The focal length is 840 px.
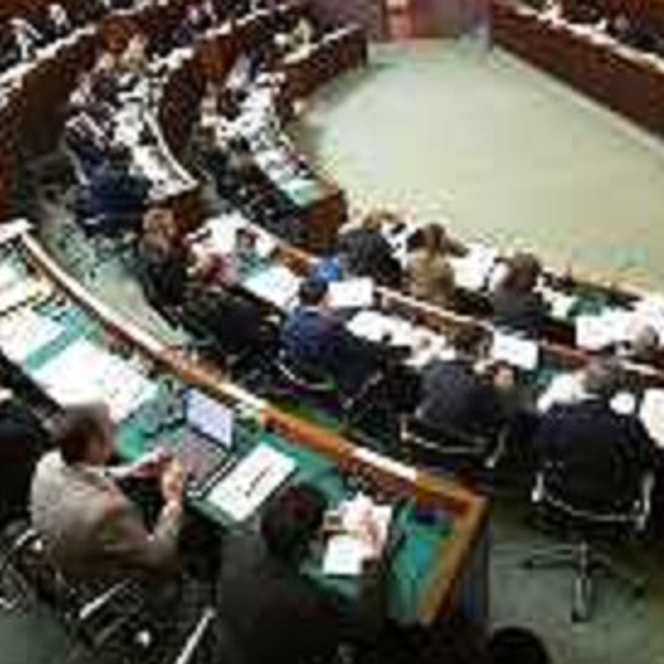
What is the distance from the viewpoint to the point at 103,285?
736cm

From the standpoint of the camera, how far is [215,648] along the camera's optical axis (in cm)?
354

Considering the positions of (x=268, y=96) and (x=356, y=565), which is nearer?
(x=356, y=565)

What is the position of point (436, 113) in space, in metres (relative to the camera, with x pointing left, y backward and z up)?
(-1.44, -11.23, 3.01)

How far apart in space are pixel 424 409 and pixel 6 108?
6308 millimetres

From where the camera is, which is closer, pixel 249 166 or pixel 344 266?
pixel 344 266

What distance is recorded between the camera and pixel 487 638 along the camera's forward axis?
12.5ft

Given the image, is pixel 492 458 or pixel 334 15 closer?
pixel 492 458

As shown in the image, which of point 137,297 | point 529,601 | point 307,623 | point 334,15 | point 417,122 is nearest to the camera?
point 307,623

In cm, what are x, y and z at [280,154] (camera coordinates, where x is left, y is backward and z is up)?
(49, -822, 175)

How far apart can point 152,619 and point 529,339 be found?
7.86 ft

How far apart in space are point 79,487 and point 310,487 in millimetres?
844

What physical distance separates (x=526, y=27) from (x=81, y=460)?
1167cm

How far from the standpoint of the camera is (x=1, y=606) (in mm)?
4195

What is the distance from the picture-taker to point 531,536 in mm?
4501

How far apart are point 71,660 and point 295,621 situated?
1.50 metres

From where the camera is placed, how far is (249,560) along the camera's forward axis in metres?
3.02

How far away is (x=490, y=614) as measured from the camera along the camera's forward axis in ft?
13.5

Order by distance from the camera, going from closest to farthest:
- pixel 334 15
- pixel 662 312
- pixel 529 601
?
pixel 529 601, pixel 662 312, pixel 334 15

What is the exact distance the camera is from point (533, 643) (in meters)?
3.61

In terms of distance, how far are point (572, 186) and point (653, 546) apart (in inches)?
197

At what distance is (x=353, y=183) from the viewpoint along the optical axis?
9097 mm

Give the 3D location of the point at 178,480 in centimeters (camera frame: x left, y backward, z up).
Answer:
(60, -357, -58)
